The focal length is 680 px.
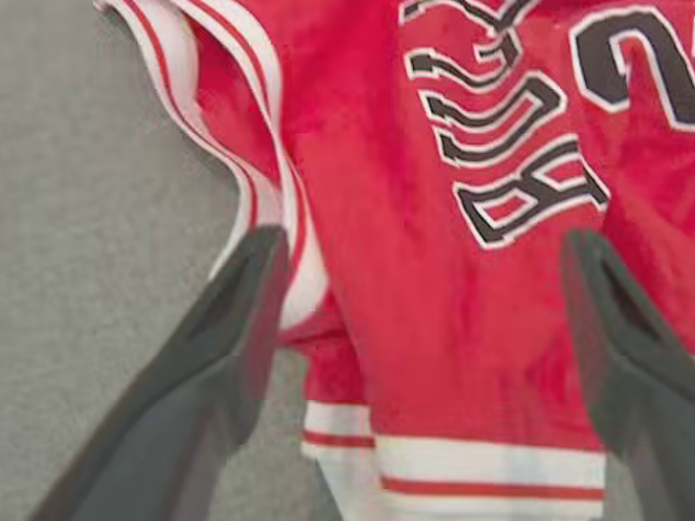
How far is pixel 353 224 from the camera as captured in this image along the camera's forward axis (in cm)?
21.1

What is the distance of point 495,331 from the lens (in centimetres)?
20.0

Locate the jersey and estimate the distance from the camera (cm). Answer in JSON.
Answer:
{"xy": [628, 149], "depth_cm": 24.6}

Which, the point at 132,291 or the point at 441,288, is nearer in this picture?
the point at 441,288

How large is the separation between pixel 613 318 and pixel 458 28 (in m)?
0.196

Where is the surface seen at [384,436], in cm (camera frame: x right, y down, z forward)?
(1.0, 4.6, 18.3)

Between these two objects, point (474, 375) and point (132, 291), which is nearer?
point (474, 375)

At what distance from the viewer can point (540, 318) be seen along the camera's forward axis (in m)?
0.204

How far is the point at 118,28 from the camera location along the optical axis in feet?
0.918

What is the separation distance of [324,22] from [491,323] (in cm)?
13.3

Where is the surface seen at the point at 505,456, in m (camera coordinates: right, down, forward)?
(0.043, 0.053, 0.186)

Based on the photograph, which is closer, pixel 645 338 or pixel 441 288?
pixel 645 338

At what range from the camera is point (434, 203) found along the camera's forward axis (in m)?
0.218

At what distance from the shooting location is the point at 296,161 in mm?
231

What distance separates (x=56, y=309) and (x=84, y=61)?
0.102m

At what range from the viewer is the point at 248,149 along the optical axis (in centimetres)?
23.9

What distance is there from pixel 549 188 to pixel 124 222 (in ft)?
0.488

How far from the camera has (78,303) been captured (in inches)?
9.33
